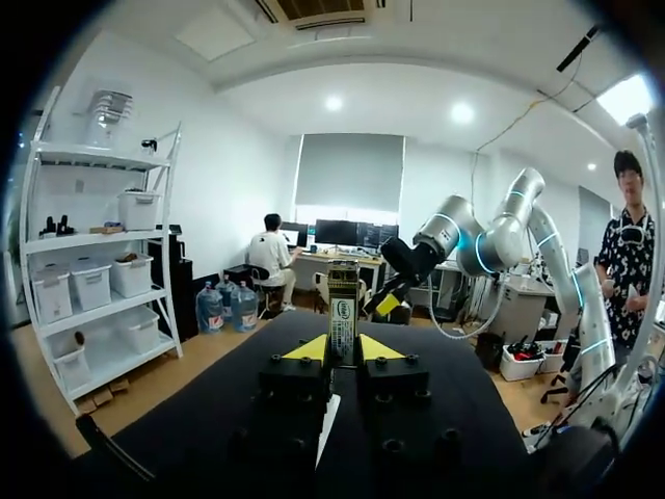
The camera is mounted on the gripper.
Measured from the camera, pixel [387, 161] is 297.8 centimeters away.
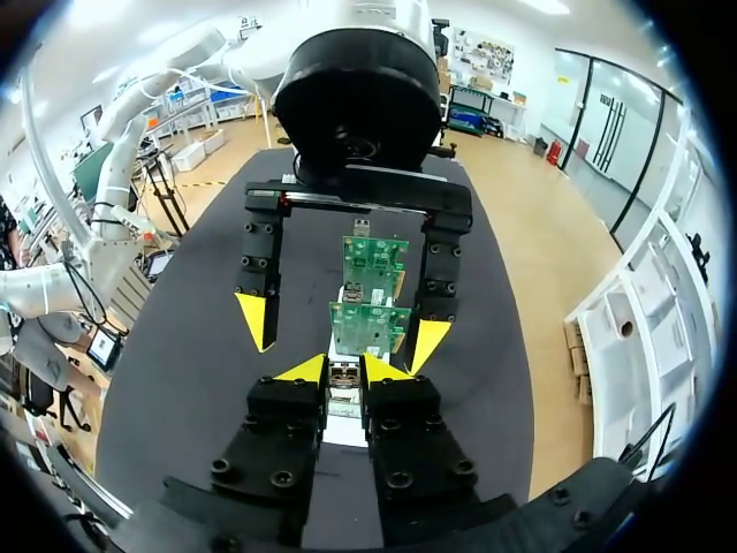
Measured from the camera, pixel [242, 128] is 324.6 centimeters away.
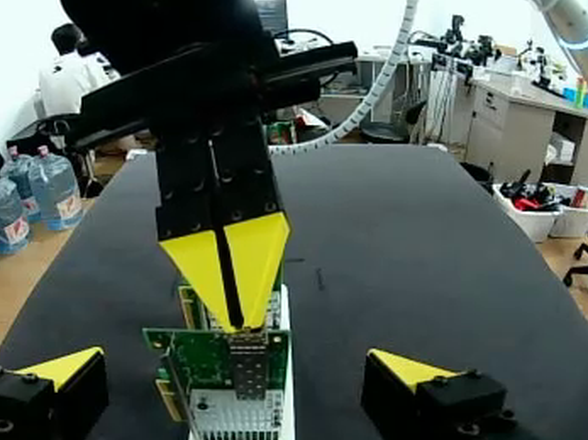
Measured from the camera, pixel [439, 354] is 30.7 centimeters away.
